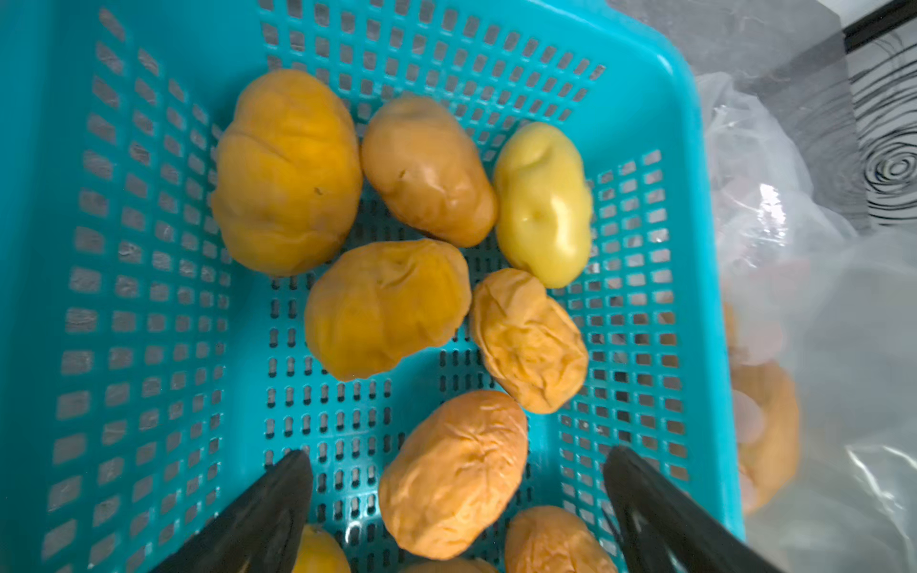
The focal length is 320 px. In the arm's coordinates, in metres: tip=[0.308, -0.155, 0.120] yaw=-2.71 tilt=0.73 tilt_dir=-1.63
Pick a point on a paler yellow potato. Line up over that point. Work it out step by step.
Paler yellow potato: pixel (288, 153)
Spot straight below the gripper: (386, 405)
Gap right in the image ≈ -0.055 m
Gap up in the image ≈ 0.109 m
Image right, in the arm's axes = (cos(yaw), sin(yaw)) = (cos(-2.71), sin(-2.71)) = (-0.908, -0.418)
Image up, in the arm's axes = (-sin(yaw), cos(yaw)) = (0.418, -0.908)
Move = gap right × image right + gap up × image up = -0.055 × (-0.908, -0.418) + 0.109 × (0.418, -0.908) = (0.096, -0.076) m
Goal = tip + move = (0.308, -0.155) + (0.096, -0.076) = (0.404, -0.231) m
Distance to move = √(0.096² + (-0.076)²) = 0.122 m
Lined up to begin with (within 0.02 m)? 0.122 ≥ 0.02, so no
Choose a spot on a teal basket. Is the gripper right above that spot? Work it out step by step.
Teal basket: pixel (164, 383)
Spot straight below the gripper: (386, 405)
Gap right in the image ≈ -0.094 m
Gap up in the image ≈ 0.021 m
Image right, in the arm's axes = (cos(yaw), sin(yaw)) = (cos(-2.71), sin(-2.71)) = (-0.908, -0.418)
Image up, in the arm's axes = (-sin(yaw), cos(yaw)) = (0.418, -0.908)
Move = gap right × image right + gap up × image up = -0.094 × (-0.908, -0.418) + 0.021 × (0.418, -0.908) = (0.094, 0.020) m
Goal = tip + move = (0.308, -0.155) + (0.094, 0.020) = (0.402, -0.135) m
Distance to move = √(0.094² + 0.020²) = 0.096 m
Lined up (within 0.02 m)? 0.096 ≥ 0.02, so no
